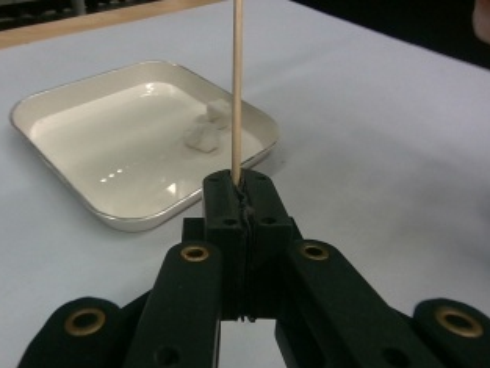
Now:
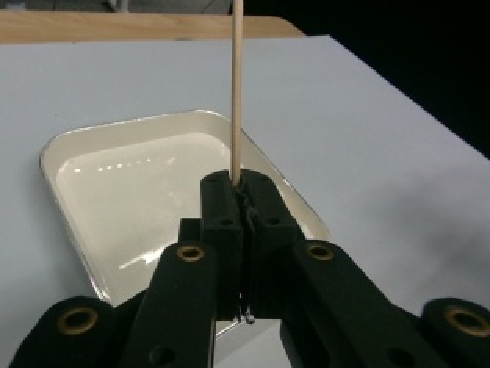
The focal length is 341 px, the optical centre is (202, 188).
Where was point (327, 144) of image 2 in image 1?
[274, 69]
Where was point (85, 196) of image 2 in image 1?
[59, 143]
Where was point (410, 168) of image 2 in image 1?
[357, 71]
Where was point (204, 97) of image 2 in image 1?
[152, 58]
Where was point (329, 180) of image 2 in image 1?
[280, 94]
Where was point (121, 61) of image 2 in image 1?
[73, 48]
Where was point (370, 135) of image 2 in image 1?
[314, 55]
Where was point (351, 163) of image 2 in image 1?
[299, 78]
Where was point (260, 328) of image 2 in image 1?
hidden
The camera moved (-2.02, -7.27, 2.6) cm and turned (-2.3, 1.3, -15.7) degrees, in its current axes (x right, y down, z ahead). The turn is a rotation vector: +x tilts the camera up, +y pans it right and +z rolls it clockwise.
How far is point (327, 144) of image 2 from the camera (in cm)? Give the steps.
Match in image 1: (274, 69)
Lens distortion: small
Corrected for the turn = (274, 69) rotated by (2.3, -1.3, 15.7) degrees = (299, 78)
Disparity in y = 78 - 144 = -66 px
Pixels from centre = 78 - 188 = -110 px
Depth = (focal length × move down - pixels from centre × move ahead) / disparity = (341 × (-7.27) - (-110) × 2.6) / (-66) = (-2479.07 - (-286)) / (-66) = -2193.07 / (-66) = 33.2 cm
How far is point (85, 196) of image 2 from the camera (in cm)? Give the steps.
Match in image 1: (59, 143)
Lens distortion: small
Corrected for the turn = (59, 143) rotated by (2.3, -1.3, 15.7) degrees = (68, 90)
Disparity in y = 90 - 196 = -106 px
Pixels from centre = 90 - 188 = -98 px
Depth = (focal length × move down - pixels from centre × move ahead) / disparity = (341 × (-7.27) - (-98) × 2.6) / (-106) = (-2479.07 - (-254.8)) / (-106) = -2224.27 / (-106) = 21.0 cm
